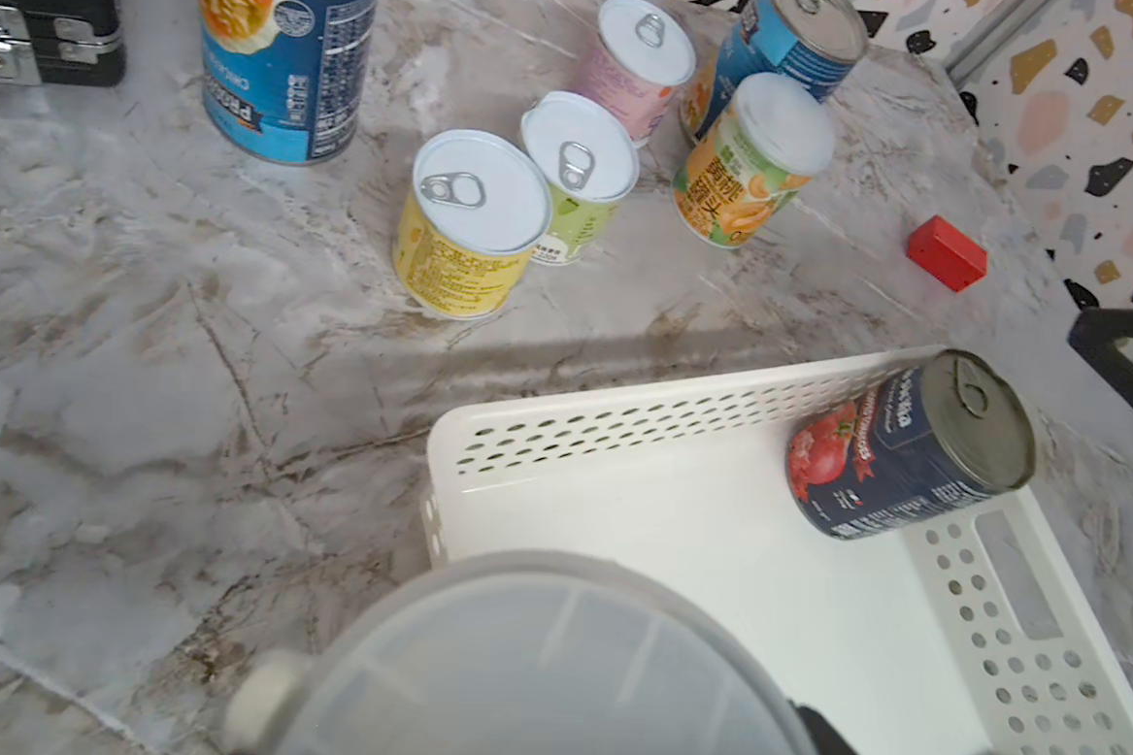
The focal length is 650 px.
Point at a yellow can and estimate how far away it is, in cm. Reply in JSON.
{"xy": [478, 209], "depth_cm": 33.1}
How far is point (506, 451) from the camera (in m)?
0.300
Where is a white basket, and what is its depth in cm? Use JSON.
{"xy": [931, 633], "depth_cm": 40.8}
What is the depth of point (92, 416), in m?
0.282
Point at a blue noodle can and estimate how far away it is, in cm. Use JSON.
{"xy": [795, 34], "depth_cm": 42.9}
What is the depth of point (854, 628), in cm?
38.6
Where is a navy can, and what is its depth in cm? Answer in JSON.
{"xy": [924, 446], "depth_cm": 33.0}
